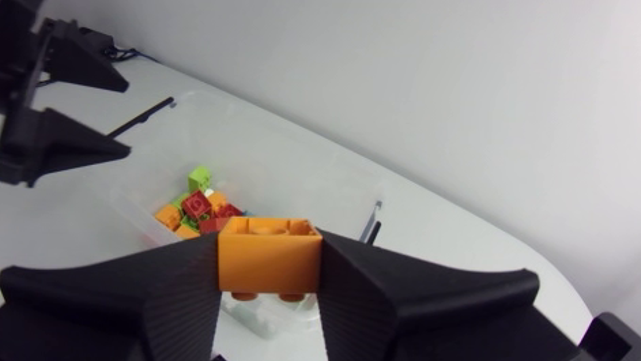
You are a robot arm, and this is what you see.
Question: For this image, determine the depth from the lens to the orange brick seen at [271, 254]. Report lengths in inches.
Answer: 3.8 inches

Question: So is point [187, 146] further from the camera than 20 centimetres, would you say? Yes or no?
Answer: Yes

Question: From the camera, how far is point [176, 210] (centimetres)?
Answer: 40.2 centimetres

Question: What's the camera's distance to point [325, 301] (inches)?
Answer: 3.6 inches

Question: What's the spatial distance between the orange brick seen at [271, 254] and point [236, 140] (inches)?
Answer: 12.2 inches

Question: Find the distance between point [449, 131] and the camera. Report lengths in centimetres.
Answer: 52.9 centimetres

